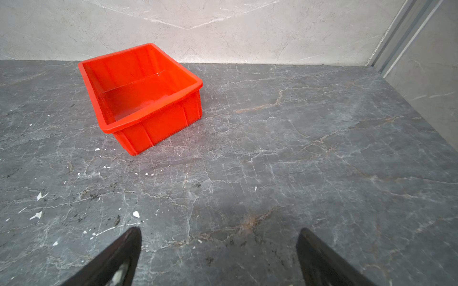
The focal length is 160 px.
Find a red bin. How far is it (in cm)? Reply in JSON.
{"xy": [143, 89], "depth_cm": 31.6}
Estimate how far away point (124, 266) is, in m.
0.079
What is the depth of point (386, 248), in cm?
14.7
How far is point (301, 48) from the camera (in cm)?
37.5
